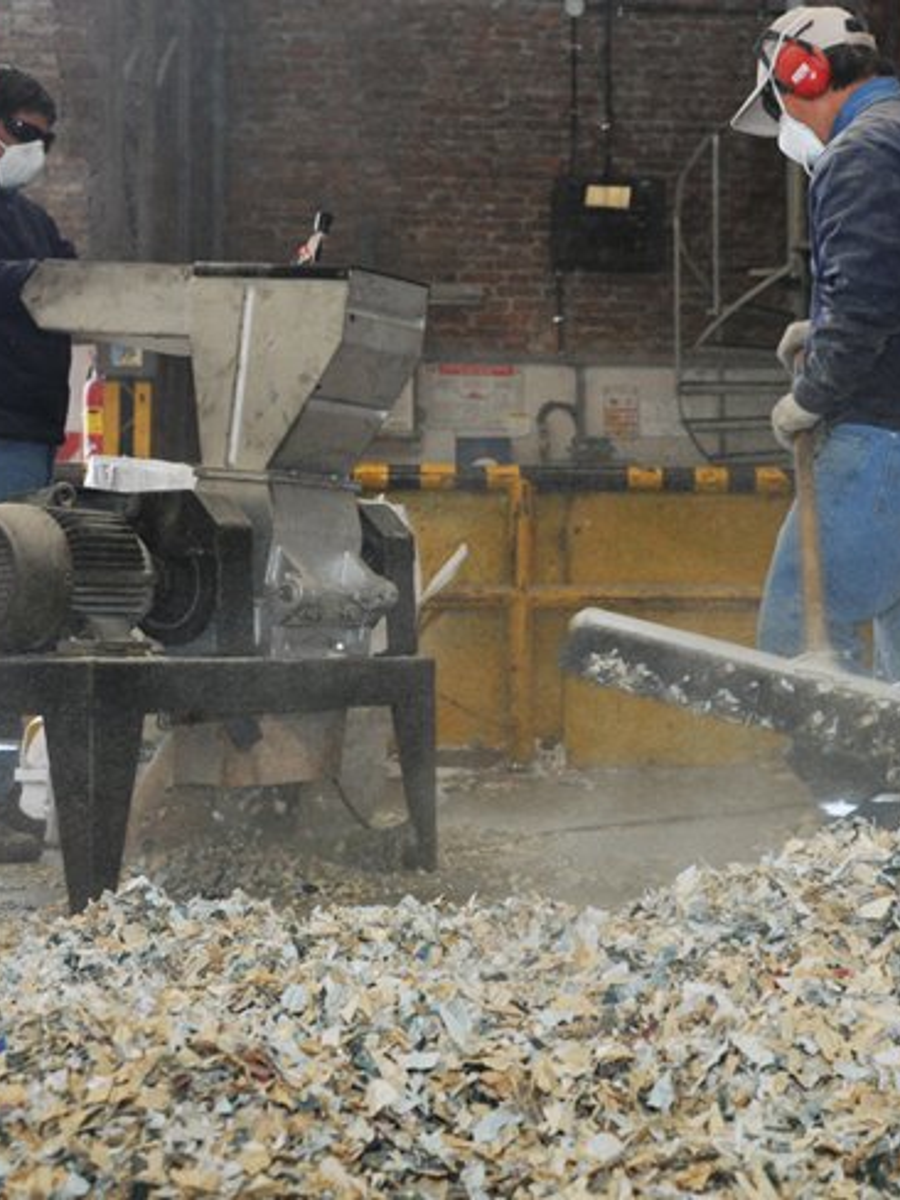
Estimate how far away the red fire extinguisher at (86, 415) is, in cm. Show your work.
Edges: (95, 370), (68, 463)
Real size: about 41.6 cm
Apparent size = sqrt((95 - 68)^2 + (463 - 370)^2) = 97 px
Focal length: about 1650 px
Distance = focal length * real size / apparent size = 1650 * 41.6 / 97 = 707.6 cm
